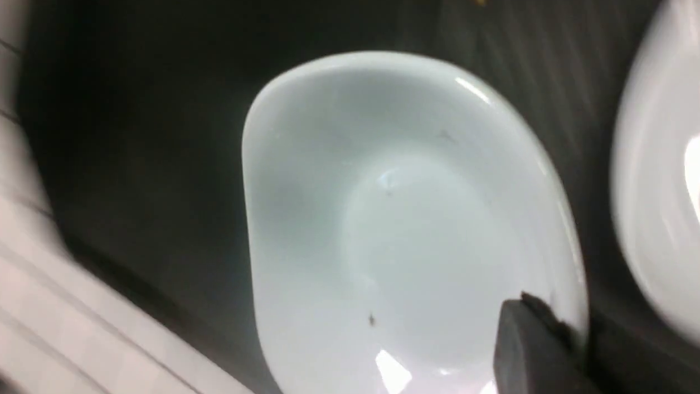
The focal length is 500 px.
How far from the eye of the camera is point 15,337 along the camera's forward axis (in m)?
0.338

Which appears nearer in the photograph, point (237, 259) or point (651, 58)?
point (651, 58)

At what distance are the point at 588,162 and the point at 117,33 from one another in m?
0.260

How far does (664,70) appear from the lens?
21.5 centimetres

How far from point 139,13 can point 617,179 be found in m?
0.261

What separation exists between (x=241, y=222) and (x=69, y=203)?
11.3cm

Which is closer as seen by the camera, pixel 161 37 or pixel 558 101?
pixel 558 101

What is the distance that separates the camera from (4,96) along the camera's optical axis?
319mm

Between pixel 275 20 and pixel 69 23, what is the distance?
0.428 ft

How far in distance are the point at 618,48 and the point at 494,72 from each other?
0.054 meters

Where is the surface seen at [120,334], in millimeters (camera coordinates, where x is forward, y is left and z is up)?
(317, 142, -85)

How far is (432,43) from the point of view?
245mm

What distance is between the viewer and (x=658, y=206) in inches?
8.23

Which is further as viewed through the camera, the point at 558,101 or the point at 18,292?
the point at 18,292

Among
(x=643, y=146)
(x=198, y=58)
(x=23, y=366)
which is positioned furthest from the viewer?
(x=23, y=366)

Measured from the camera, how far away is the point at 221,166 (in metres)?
0.285

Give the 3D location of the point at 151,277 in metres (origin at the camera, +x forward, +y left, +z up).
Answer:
(0.302, 0.117, -0.047)

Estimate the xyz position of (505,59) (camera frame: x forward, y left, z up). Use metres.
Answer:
(0.237, -0.073, 0.064)

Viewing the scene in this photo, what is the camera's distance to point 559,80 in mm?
233

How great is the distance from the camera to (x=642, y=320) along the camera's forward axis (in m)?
0.234

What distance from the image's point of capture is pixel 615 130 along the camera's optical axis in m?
0.229

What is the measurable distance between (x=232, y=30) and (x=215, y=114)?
0.045 meters

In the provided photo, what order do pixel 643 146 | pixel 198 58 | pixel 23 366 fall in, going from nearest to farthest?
pixel 643 146
pixel 198 58
pixel 23 366
